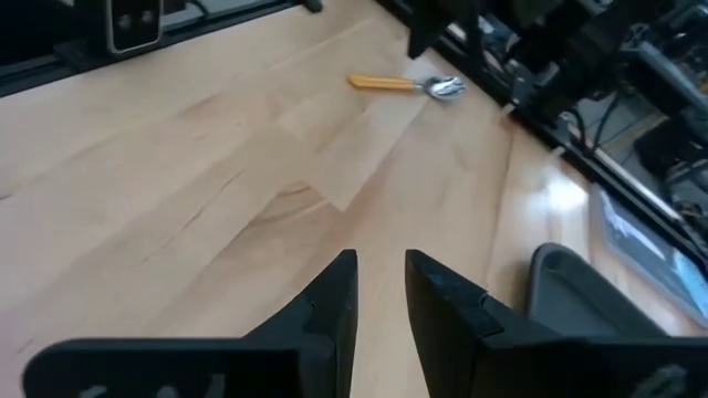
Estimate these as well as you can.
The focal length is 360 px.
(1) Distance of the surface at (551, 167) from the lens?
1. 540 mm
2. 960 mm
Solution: 1. 540 mm
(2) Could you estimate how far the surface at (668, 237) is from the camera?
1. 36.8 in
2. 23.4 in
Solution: 2. 23.4 in
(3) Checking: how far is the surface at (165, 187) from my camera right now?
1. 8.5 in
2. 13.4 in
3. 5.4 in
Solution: 1. 8.5 in
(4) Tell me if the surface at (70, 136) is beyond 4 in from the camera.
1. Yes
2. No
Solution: 1. Yes
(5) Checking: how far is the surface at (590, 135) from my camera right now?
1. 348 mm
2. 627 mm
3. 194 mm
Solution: 2. 627 mm
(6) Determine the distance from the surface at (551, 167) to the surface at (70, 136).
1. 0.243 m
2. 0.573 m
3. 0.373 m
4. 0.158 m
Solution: 2. 0.573 m
